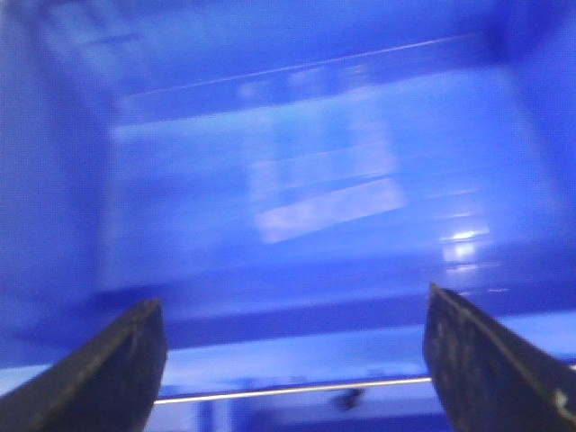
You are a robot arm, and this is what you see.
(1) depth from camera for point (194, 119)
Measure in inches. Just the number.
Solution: 17.3
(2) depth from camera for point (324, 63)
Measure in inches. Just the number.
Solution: 17.0
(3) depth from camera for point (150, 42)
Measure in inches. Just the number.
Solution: 15.6
